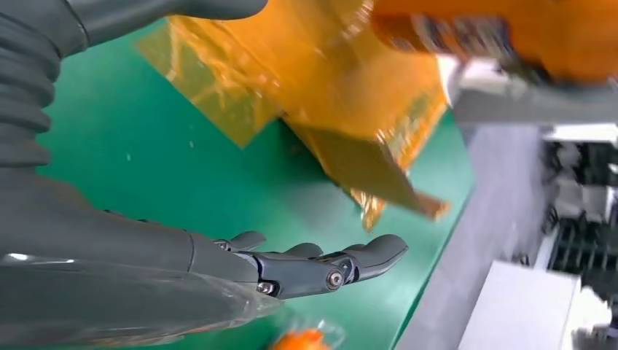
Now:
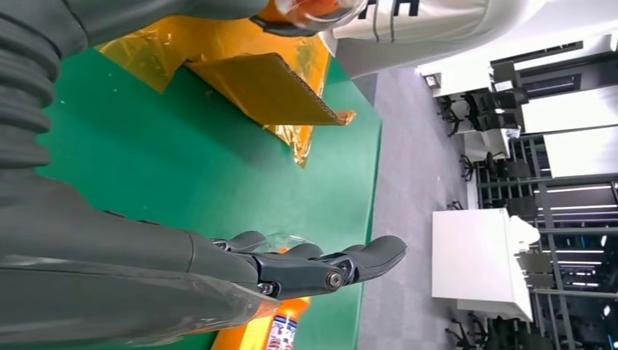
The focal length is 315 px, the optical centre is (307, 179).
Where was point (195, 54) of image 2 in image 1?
[293, 106]
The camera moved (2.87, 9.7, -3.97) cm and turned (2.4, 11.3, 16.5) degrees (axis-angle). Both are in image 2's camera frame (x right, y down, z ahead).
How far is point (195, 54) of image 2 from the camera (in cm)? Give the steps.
Same point in image 1: (293, 106)
Lens distortion: small
Corrected for the turn = (293, 106) rotated by (-2.4, -11.3, -16.5) degrees = (212, 134)
Parallax in y = 134 − 54 = 80 px
Pixels from centre = 134 − 179 = -45 px
Depth = (focal length × move down − pixels from centre × move ahead) ÷ parallax = (315 × 9.7 − (-45) × (-3.97)) ÷ 80 = (3055.5 − 178.65) ÷ 80 = 2876.85 ÷ 80 = 36.0 cm
